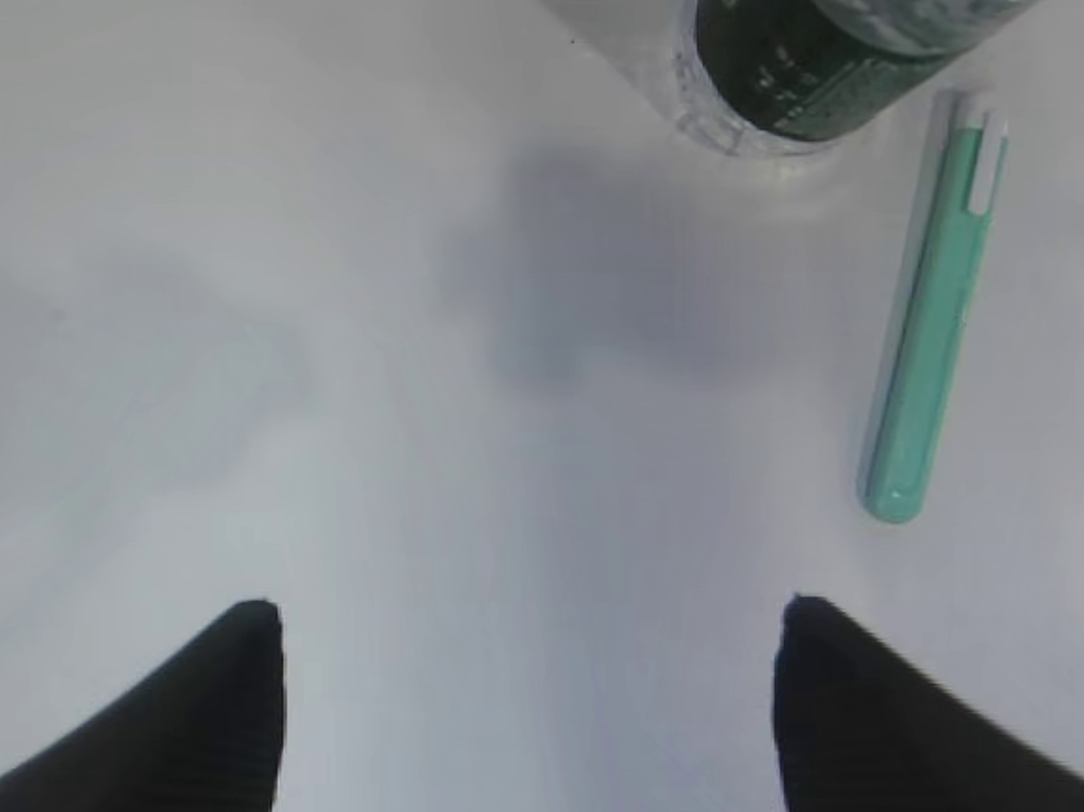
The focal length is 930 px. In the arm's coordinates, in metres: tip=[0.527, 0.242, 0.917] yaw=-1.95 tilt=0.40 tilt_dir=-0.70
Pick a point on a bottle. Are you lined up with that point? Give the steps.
Bottle: at (784, 74)
Spot straight below the gripper: (459, 548)
Gap right in the picture ~ 0.070 m
Gap up in the picture ~ 0.116 m
Picture right, in the arm's axes = (cos(yaw), sin(yaw)) = (cos(-1.95), sin(-1.95)) = (-0.370, -0.929)
Picture up, in the arm's axes = (-sin(yaw), cos(yaw)) = (0.929, -0.370)
Move = gap right * picture right + gap up * picture up = 0.070 * (-0.370, -0.929) + 0.116 * (0.929, -0.370) = (0.082, -0.108) m
Goal = tip + move = (0.527, 0.242) + (0.082, -0.108) = (0.609, 0.134) m
Distance to move = sqrt(0.082**2 + (-0.108)**2) = 0.136 m
Lined up (within 0.02 m)? 0.136 >= 0.02, so no
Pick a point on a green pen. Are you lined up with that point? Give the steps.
Green pen: at (956, 238)
Spot straight below the gripper: (459, 548)
Gap right in the picture ~ 0.142 m
Gap up in the picture ~ 0.090 m
Picture right, in the arm's axes = (cos(yaw), sin(yaw)) = (cos(-1.95), sin(-1.95)) = (-0.370, -0.929)
Picture up, in the arm's axes = (-sin(yaw), cos(yaw)) = (0.929, -0.370)
Move = gap right * picture right + gap up * picture up = 0.142 * (-0.370, -0.929) + 0.090 * (0.929, -0.370) = (0.031, -0.165) m
Goal = tip + move = (0.527, 0.242) + (0.031, -0.165) = (0.558, 0.077) m
Distance to move = sqrt(0.031**2 + (-0.165)**2) = 0.168 m
Lined up (within 0.02 m)? 0.168 >= 0.02, so no
